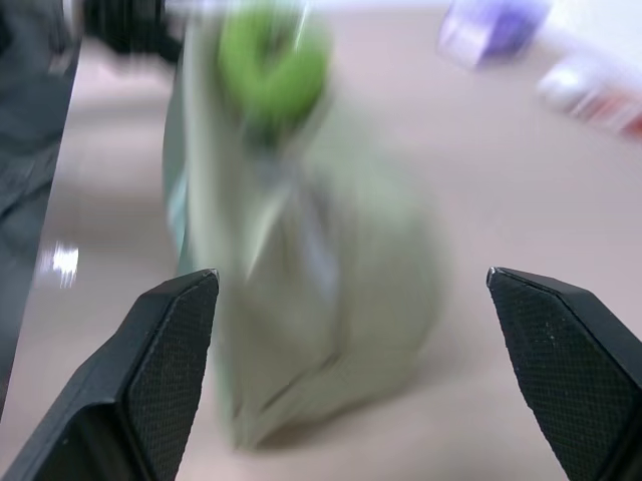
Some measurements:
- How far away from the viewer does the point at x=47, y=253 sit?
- 30.1 cm
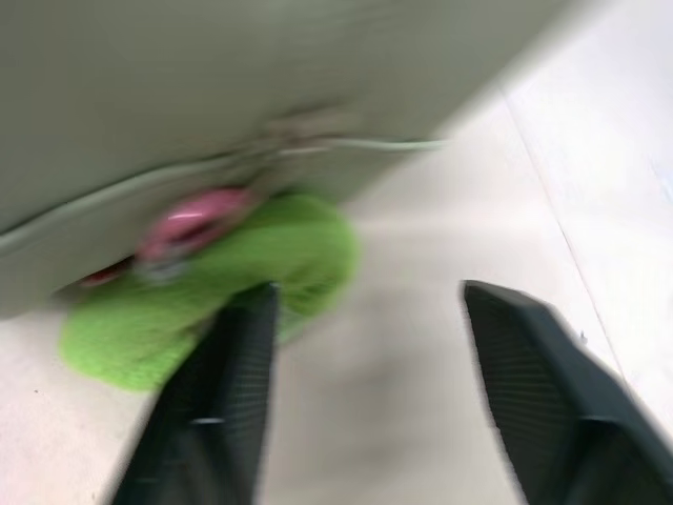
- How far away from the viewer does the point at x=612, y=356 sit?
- 18.6 cm
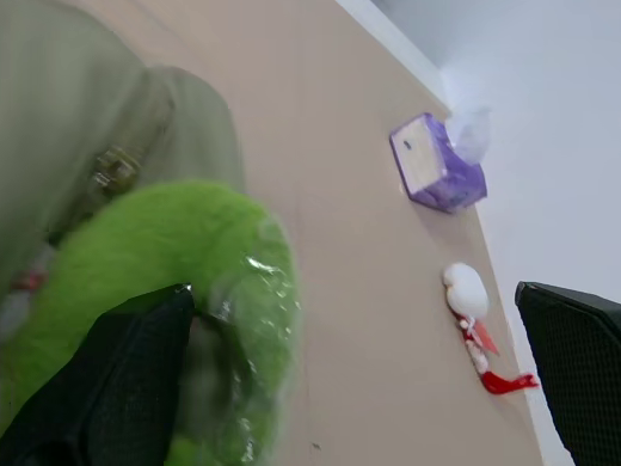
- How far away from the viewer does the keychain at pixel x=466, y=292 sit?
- 50.6 cm
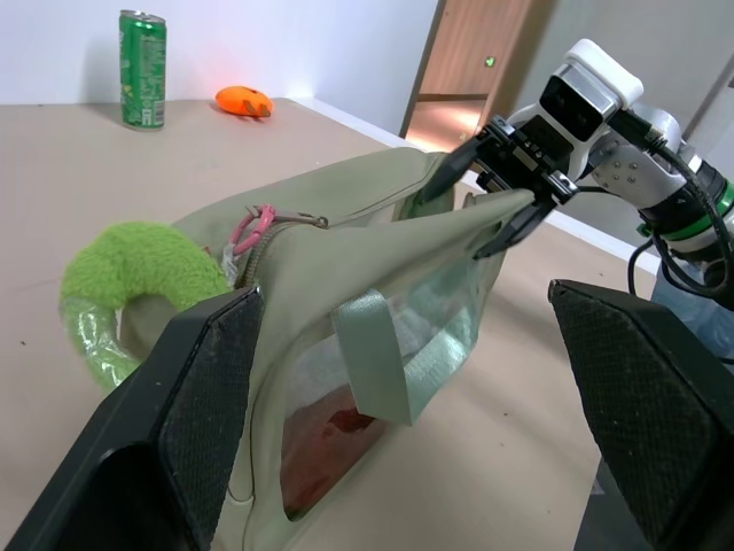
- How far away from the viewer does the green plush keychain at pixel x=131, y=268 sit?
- 13.8 cm
